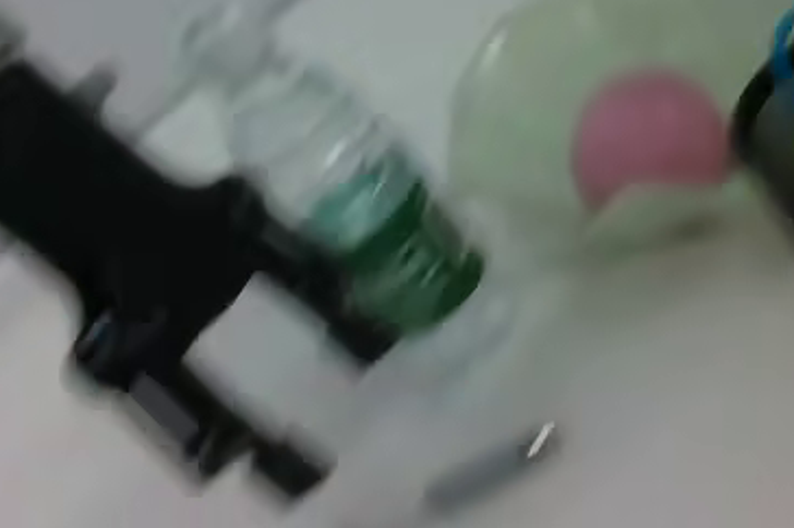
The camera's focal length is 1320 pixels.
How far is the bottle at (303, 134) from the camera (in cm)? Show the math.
Physical size ≈ 15.2 cm
Edge pixels: (205, 13), (448, 313)
Size in the image = √((448 - 205)² + (313 - 13)²) = 386 px
Distance = focal length × physical size / size in the image = 1320 × 15.2 / 386 = 52.0 cm
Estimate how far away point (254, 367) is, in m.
0.63
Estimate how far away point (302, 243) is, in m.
0.46
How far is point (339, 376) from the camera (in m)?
0.58
